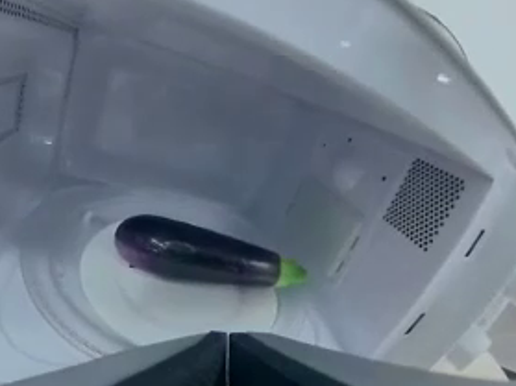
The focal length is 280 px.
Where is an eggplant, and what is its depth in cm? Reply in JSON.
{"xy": [200, 252], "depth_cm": 20.0}
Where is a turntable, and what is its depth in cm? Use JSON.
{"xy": [69, 296], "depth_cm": 16.8}
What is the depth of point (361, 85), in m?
0.088
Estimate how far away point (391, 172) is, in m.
0.214
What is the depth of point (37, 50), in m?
0.200
